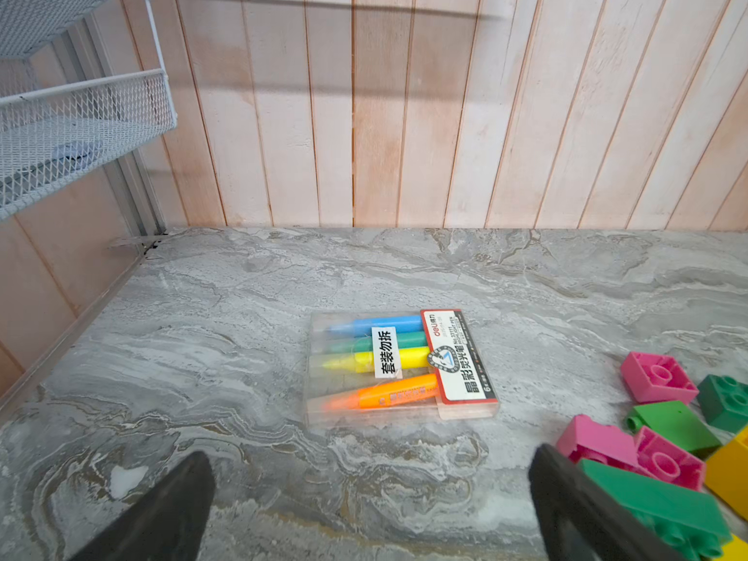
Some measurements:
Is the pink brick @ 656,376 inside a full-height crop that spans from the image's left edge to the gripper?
No.
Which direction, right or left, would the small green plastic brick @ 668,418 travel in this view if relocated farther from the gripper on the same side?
Right.
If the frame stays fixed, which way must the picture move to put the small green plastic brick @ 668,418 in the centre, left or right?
Left.
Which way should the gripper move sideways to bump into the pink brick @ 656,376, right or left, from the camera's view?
Right.
